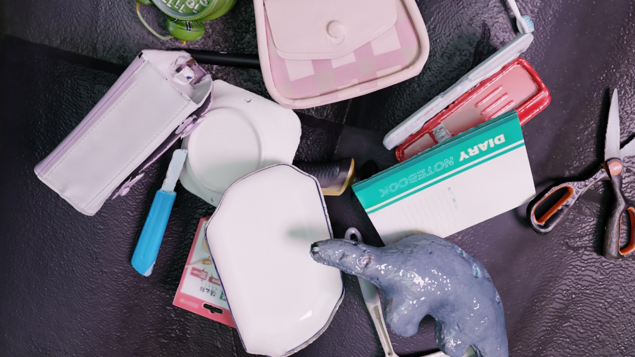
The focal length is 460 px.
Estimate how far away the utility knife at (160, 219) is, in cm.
63.2
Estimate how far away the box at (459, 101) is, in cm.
55.2
